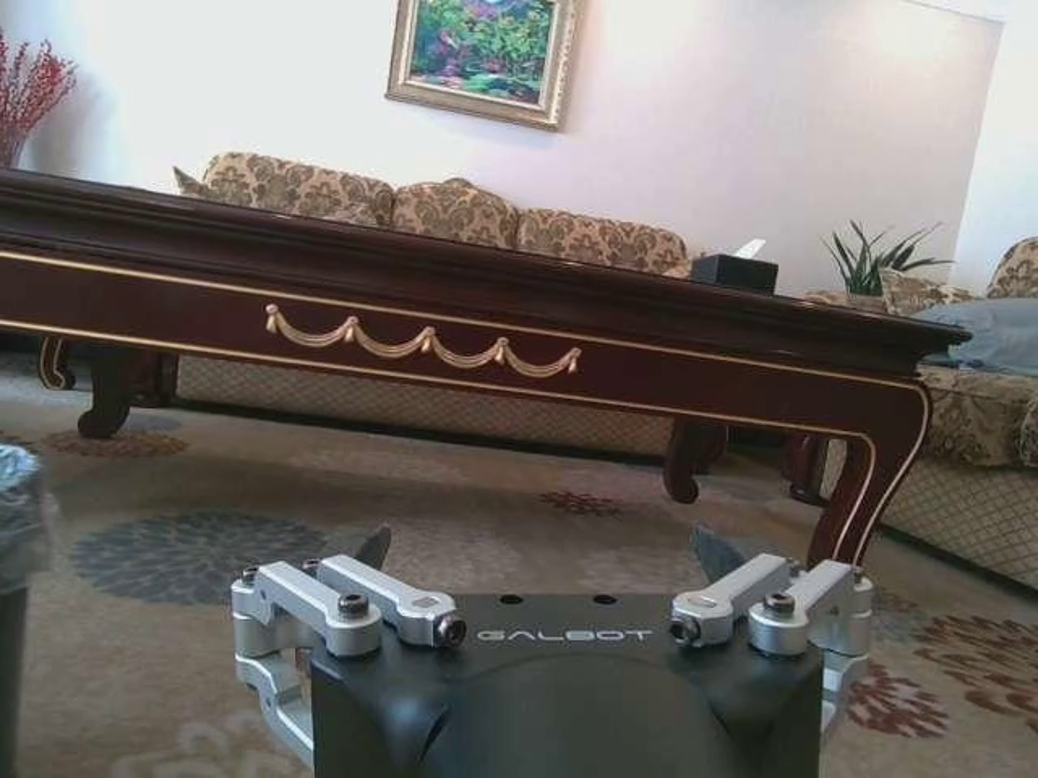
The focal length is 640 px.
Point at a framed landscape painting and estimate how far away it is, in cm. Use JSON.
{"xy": [484, 57], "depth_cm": 287.9}
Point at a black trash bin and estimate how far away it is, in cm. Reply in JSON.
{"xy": [26, 535], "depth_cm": 38.2}
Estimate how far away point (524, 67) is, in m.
2.907
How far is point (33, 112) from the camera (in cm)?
256.6
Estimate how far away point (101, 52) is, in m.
2.670
